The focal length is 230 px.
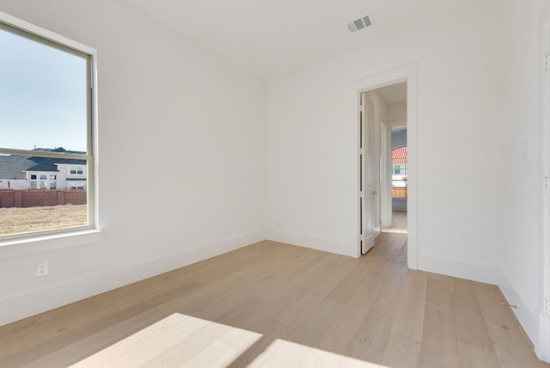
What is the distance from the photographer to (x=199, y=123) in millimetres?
3316

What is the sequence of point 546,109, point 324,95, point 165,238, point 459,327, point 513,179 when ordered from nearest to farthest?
point 546,109, point 459,327, point 513,179, point 165,238, point 324,95

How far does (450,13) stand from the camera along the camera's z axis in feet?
8.83

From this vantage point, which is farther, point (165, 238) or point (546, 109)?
point (165, 238)

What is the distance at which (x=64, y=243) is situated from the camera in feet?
6.89

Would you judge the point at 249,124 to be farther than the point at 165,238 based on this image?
Yes

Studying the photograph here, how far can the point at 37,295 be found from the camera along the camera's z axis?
6.47 ft

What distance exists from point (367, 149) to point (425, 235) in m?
1.50

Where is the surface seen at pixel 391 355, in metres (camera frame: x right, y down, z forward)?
(0.76, 1.12, 1.50)

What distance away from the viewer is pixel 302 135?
4.05 meters

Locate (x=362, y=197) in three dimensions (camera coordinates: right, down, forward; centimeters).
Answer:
(135, 21, 353)

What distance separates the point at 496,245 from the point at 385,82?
7.78ft

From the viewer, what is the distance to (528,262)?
1.77 m

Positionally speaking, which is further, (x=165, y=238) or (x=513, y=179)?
(x=165, y=238)

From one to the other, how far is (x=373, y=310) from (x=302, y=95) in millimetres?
3384

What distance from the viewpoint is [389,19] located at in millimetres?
2789

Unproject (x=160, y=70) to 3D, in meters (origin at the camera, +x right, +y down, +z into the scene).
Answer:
(-1.44, -1.43, 2.87)

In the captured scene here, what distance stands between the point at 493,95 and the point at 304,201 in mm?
2738

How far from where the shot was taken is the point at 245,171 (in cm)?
412

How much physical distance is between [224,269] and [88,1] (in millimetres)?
3246

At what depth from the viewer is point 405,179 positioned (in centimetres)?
942

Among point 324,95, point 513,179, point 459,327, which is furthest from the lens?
point 324,95

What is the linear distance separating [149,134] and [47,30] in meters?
1.18
